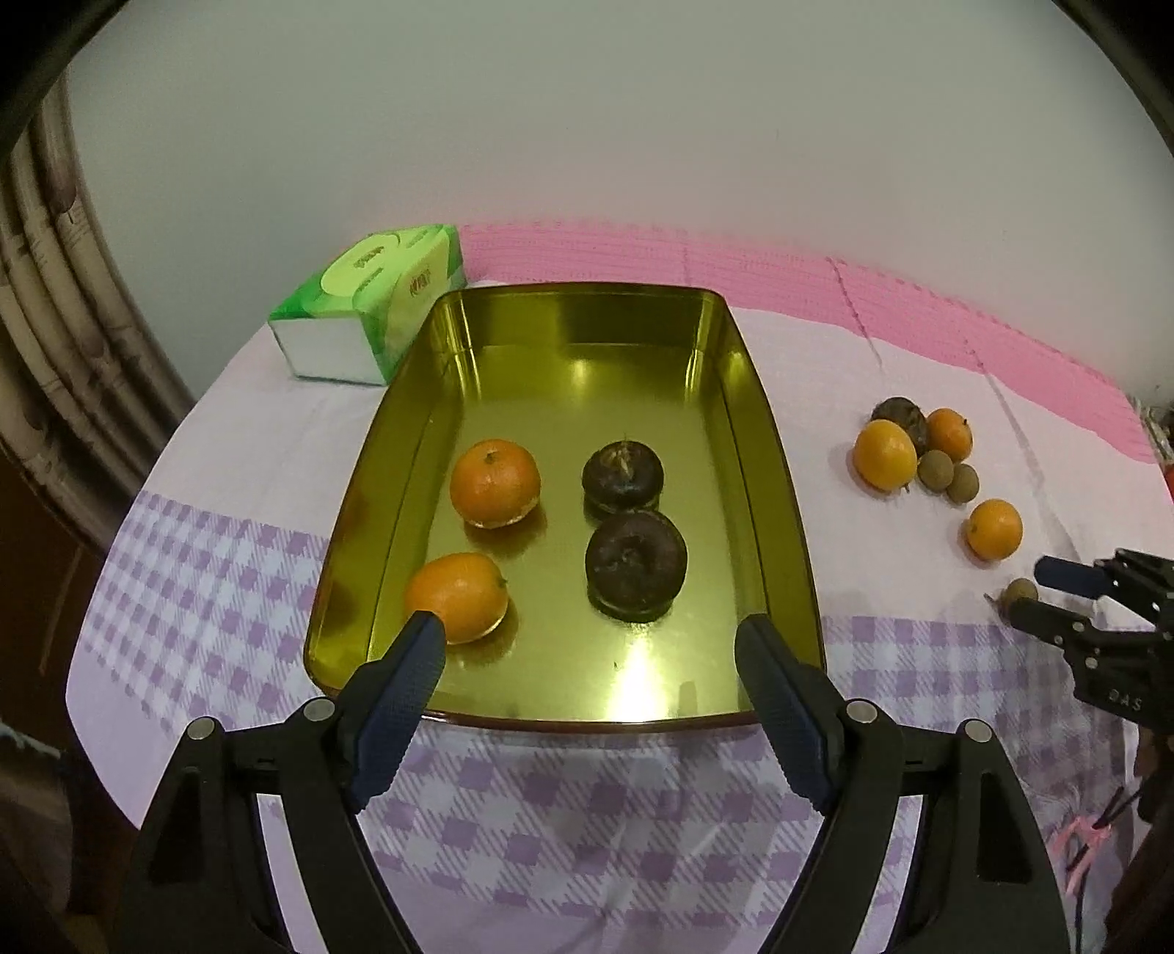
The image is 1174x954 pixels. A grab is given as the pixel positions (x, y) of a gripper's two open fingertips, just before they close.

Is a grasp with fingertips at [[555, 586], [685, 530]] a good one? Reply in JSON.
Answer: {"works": true}

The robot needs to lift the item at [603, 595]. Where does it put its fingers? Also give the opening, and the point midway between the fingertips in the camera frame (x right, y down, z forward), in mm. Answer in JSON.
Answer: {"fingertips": [[562, 562], [703, 587]], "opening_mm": 62, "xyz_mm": [18, 33, 189]}

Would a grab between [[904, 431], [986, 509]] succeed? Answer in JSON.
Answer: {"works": false, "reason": "misses"}

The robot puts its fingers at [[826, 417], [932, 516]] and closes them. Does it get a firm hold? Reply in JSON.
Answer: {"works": true}

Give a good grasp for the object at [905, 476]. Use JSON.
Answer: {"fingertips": [[832, 443], [922, 489]]}

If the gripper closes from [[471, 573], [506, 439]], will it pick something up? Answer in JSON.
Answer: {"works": true}

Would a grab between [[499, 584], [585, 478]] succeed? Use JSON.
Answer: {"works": false, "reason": "slips"}

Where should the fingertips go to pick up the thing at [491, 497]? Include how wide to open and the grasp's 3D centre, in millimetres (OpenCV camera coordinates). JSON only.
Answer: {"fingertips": [[436, 520], [561, 481]], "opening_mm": 63, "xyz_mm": [-43, 2, 210]}

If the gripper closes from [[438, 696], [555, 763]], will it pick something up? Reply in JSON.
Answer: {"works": false, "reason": "slips"}

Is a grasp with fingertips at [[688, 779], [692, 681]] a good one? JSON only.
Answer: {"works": true}

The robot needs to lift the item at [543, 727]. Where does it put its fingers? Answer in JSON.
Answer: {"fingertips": [[587, 768], [588, 699]]}

